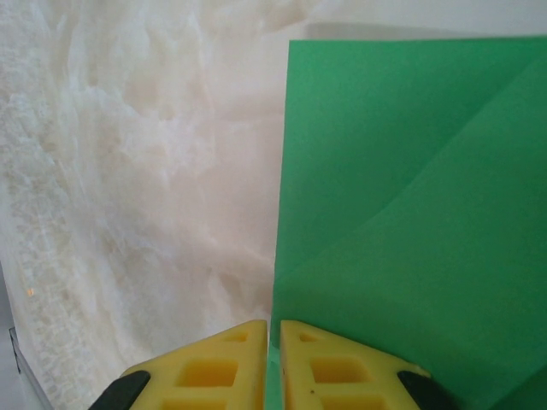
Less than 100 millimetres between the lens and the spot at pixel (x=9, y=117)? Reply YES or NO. NO
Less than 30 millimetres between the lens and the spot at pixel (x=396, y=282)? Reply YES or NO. NO
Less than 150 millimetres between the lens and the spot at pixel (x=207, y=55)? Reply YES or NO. YES
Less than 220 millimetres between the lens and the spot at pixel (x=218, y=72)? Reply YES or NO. YES
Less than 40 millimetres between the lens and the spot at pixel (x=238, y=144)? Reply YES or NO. NO
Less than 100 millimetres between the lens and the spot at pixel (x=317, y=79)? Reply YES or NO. YES
